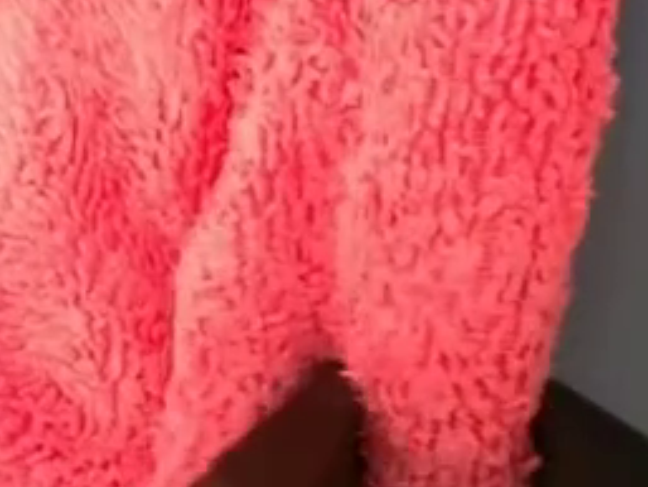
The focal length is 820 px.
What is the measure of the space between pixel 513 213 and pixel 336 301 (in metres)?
0.025

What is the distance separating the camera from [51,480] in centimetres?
12.2

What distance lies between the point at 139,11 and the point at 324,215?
0.150 ft

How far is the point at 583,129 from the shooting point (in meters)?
0.092

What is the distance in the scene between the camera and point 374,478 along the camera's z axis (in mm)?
95

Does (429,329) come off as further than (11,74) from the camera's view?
No

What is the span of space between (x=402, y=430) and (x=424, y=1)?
0.161 ft

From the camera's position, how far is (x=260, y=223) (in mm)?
105

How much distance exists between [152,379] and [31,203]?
3.2 cm

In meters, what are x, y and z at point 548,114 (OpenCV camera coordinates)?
(0.025, -0.014, 0.091)

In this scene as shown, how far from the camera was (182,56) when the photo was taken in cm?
12.1

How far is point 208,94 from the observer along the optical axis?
0.120m

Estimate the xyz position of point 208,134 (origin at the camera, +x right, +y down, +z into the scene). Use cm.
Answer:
(-1.7, -1.6, 12.0)

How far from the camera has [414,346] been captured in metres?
0.093

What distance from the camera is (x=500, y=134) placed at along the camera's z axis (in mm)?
91

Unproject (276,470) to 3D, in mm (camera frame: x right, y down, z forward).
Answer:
(-4, 21, 76)

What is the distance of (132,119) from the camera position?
0.123 metres

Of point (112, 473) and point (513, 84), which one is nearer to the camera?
point (513, 84)

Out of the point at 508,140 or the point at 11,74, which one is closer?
the point at 508,140

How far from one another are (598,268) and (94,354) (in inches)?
3.08
